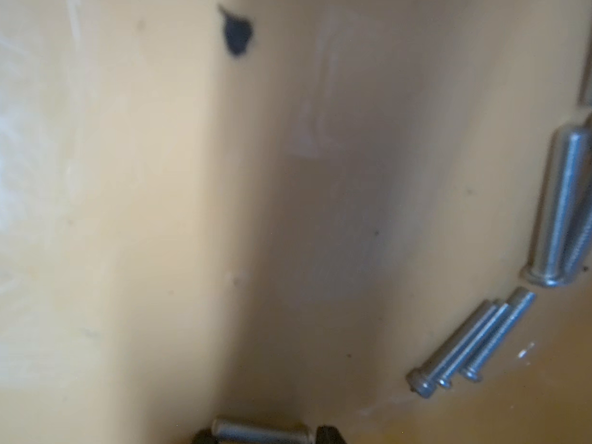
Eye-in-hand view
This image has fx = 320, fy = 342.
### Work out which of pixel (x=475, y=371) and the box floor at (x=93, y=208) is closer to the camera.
box floor at (x=93, y=208)

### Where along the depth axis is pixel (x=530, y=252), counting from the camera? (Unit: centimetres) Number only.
10.0

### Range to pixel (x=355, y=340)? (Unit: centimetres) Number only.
8.9

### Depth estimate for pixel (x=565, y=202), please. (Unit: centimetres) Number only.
9.1

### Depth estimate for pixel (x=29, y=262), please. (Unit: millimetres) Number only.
56

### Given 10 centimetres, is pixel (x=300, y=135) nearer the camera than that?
Yes.

